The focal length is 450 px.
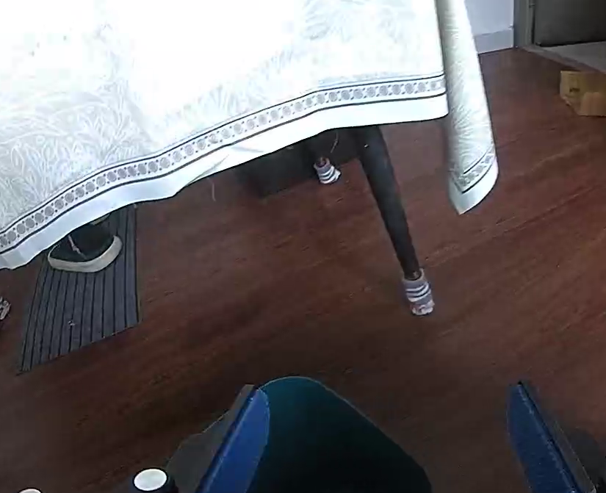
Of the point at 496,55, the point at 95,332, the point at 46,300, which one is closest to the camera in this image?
the point at 95,332

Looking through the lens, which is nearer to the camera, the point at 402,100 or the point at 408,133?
the point at 402,100

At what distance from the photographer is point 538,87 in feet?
5.035

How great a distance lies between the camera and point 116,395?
0.836 m

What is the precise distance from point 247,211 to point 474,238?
23.55 inches

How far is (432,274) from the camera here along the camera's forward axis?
90.1cm

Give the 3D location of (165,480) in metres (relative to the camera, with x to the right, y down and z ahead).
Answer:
(-0.029, 0.045, 0.078)

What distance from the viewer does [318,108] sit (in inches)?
18.96

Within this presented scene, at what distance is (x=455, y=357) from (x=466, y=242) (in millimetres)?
311

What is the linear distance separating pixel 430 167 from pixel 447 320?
0.545 metres

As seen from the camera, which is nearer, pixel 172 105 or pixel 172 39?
pixel 172 39

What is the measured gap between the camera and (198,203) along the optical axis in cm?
131.2

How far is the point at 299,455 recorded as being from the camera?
52.6 cm

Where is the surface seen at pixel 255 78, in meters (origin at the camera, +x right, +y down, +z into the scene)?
(-0.053, -0.168, 0.433)

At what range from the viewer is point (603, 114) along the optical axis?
128.0cm

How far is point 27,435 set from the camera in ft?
2.606

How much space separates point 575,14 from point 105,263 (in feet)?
8.105

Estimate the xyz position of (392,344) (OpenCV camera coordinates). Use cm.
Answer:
(16.0, 17.7, 79.1)

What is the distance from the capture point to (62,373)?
2.985ft

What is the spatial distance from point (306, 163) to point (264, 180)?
125mm

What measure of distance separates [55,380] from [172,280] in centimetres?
38.1

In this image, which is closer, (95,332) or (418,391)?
(418,391)

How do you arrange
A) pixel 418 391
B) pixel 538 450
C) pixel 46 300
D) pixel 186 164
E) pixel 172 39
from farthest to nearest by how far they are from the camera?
pixel 46 300, pixel 418 391, pixel 186 164, pixel 172 39, pixel 538 450
